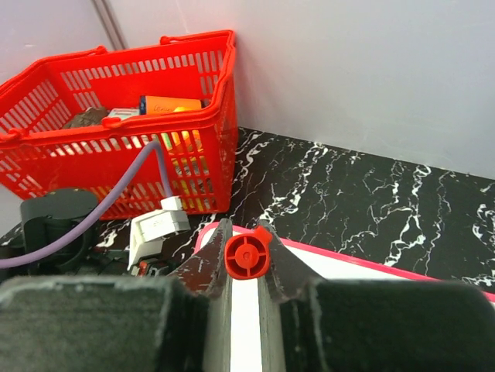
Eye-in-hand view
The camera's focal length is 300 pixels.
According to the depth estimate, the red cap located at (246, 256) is 0.09 metres from the camera.
